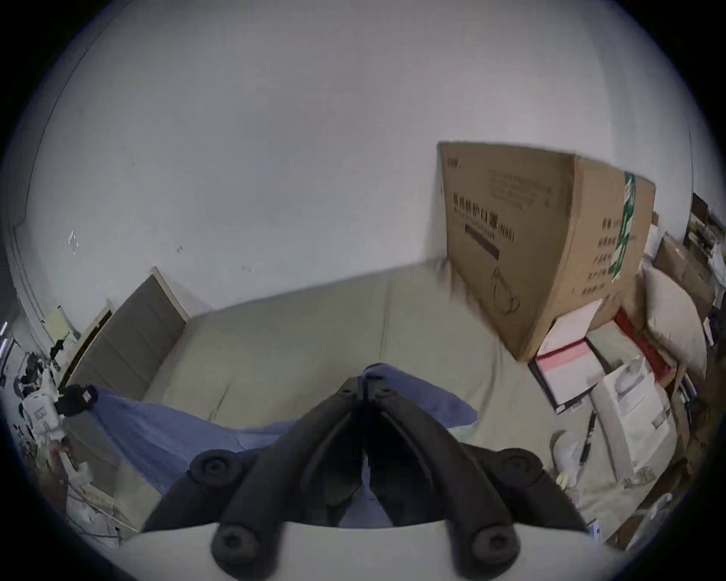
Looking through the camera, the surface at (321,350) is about 0.645 m away.
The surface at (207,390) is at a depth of 0.574 m.
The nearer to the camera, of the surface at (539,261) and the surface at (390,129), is the surface at (539,261).
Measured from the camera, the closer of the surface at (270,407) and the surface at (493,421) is the surface at (493,421).
